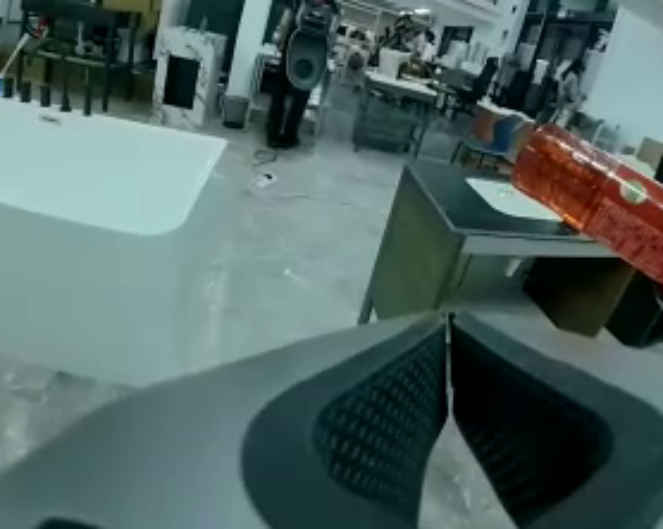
camera to the surface at (342, 234) distance pls
(in m) Leave out the unit. 2.15
Report the depth value at the surface at (564, 239). (in m) Leave out the unit. 0.85
What depth does the camera see the surface at (180, 258) at? (in m) Leave out the unit. 0.98
Tell me if the surface at (661, 89) is nearer to the camera than 7.1 m. yes
